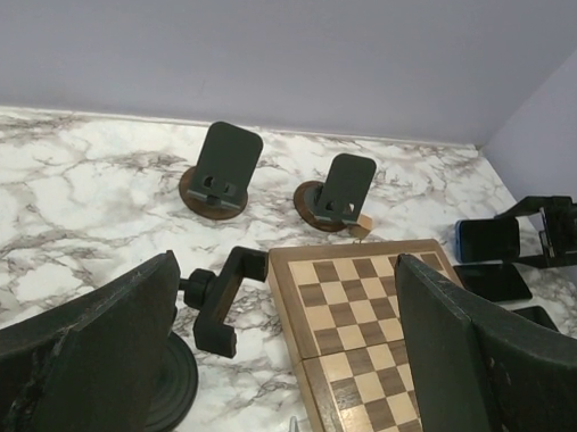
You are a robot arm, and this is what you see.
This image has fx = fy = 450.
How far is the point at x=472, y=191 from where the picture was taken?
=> 85.9 cm
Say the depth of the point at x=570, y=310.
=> 74.5 cm
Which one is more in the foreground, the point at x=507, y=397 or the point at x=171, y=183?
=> the point at x=507, y=397
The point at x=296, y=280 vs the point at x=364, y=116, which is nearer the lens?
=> the point at x=296, y=280
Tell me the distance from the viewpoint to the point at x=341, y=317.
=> 53.1 cm
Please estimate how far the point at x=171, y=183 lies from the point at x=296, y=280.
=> 21.0 cm
